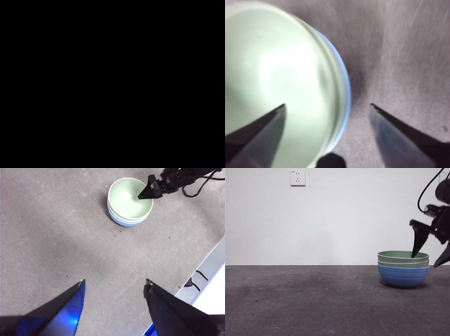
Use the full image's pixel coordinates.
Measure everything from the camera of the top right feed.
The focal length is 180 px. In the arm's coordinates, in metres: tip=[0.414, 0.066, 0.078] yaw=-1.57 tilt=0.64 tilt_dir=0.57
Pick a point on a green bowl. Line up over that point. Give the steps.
Green bowl: pixel (263, 82)
Where the gripper would land: (329, 107)
Offset right in the picture ≈ -0.101 m
Offset up in the picture ≈ 0.026 m
Picture right, in the arm's axes = (cos(yaw), sin(yaw)) = (cos(-1.57), sin(-1.57)) = (0.001, -1.000)
Picture up, in the arm's axes = (-sin(yaw), cos(yaw)) = (1.000, 0.001)
Move = offset right * picture right + offset up * picture up = -0.101 * (0.001, -1.000) + 0.026 * (1.000, 0.001) = (0.026, 0.101) m
Goal = tip + move = (0.414, 0.066) + (0.026, 0.101) = (0.440, 0.167) m
Length of the move = sqrt(0.026^2 + 0.101^2) = 0.104 m
Lined up to begin with (within 0.02 m)? 0.104 >= 0.02, so no
